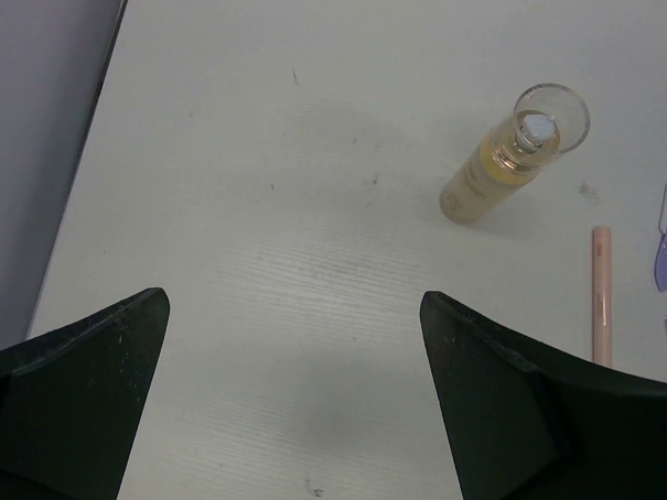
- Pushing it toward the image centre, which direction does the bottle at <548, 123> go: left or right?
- Left.
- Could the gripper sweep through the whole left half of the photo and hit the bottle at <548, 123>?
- No.
